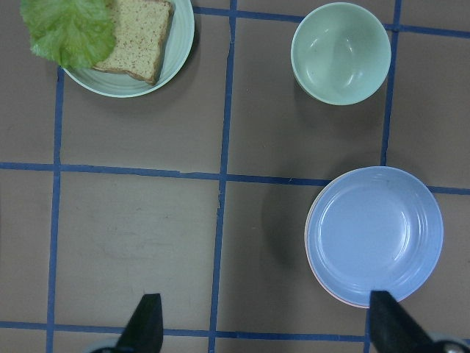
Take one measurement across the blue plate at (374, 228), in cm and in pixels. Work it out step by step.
Physical span ~ 20.1 cm
Edge pixels: (306, 249), (442, 221)
Span in pixels = sqrt((442 - 306)**2 + (249 - 221)**2) = 139 px
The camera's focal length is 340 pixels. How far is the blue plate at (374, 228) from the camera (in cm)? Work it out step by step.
Distance from the camera = focal length * physical span / span in pixels = 340 * 20.1 / 139 = 49.2 cm
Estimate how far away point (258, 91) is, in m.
0.494
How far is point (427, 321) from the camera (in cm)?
54.9
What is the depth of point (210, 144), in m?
0.499
